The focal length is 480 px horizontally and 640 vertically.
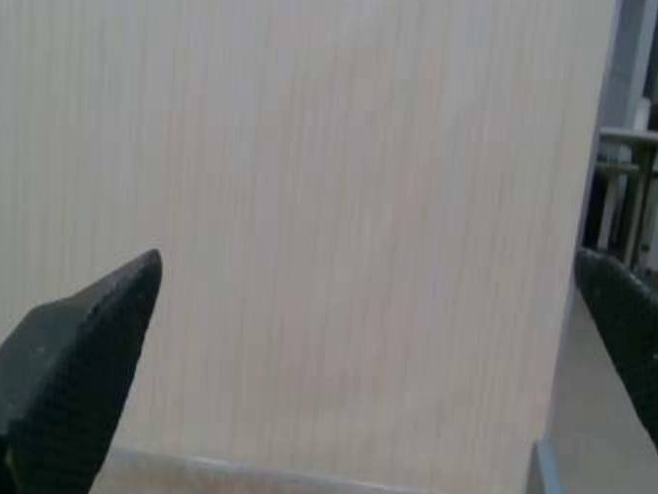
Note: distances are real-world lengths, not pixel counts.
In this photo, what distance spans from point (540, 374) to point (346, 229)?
1.239 ft

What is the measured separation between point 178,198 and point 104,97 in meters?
0.15

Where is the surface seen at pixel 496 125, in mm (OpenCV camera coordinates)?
(252, -138, 725)

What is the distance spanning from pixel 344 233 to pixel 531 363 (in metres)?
0.36

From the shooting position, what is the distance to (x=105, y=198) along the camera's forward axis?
2.406 feet

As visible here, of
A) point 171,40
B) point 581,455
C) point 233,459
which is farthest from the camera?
point 581,455

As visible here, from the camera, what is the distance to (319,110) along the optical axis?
71.6cm

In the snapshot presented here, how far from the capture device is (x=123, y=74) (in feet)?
2.29

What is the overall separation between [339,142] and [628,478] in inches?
33.53

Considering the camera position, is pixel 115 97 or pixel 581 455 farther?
pixel 581 455

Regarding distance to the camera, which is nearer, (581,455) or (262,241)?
(262,241)

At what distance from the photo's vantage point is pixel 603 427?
1.23m

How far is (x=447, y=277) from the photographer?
0.77 metres

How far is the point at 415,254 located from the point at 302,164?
208 mm

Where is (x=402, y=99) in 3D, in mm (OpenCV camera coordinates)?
(109, -166, 716)

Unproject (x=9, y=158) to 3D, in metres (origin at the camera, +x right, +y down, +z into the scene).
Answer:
(-0.486, -0.101, 0.718)

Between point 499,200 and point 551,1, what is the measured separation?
0.23m

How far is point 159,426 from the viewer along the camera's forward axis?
2.659 ft

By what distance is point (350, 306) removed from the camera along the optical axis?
776 millimetres

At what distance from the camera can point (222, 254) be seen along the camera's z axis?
755 millimetres

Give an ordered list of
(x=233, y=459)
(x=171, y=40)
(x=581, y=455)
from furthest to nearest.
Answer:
1. (x=581, y=455)
2. (x=233, y=459)
3. (x=171, y=40)

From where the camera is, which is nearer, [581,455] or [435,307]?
[435,307]

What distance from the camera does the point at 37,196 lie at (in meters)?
0.73
